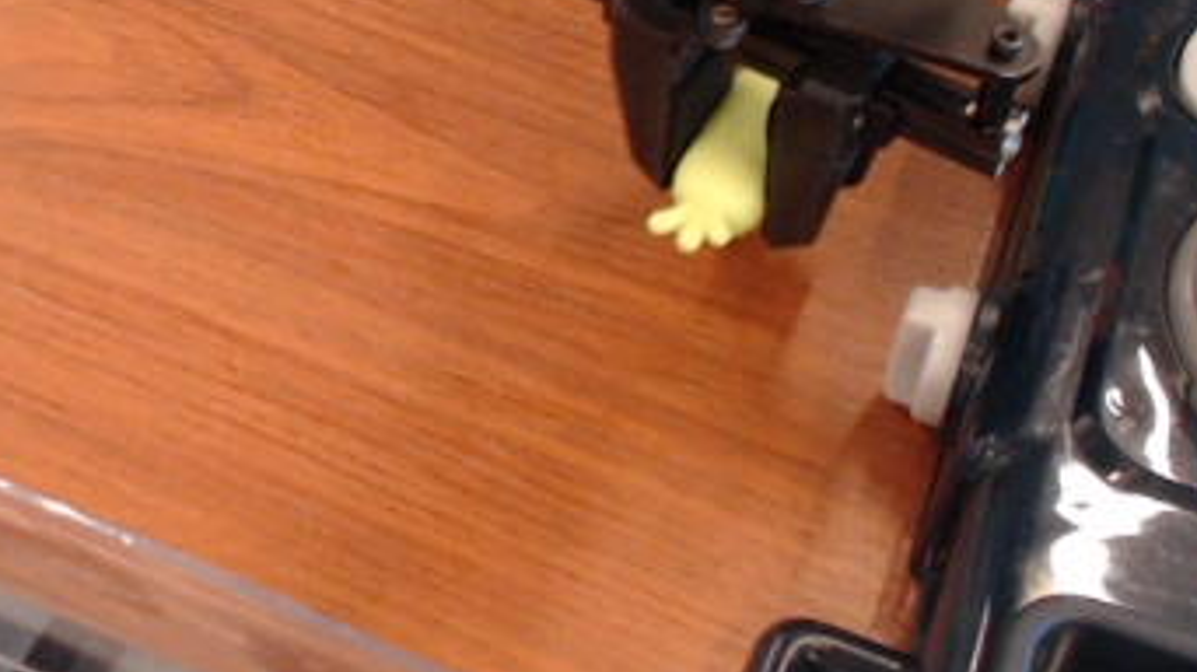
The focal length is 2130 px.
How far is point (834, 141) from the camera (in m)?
0.40
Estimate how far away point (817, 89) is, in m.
0.39
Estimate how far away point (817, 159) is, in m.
0.40
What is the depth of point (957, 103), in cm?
38.9
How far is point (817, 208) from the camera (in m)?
0.41
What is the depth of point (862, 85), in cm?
38.9
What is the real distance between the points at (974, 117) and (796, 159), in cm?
3.6
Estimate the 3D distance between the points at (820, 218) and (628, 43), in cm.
5.1
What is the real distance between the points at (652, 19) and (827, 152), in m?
0.04
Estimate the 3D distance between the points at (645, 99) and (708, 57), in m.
0.02
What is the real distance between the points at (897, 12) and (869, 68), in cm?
1.4
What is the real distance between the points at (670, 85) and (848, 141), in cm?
3.9
